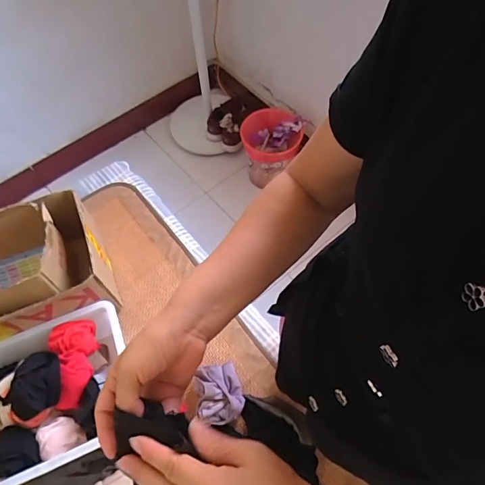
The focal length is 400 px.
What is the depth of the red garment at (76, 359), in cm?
80.7
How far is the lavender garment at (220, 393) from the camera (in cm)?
82.3
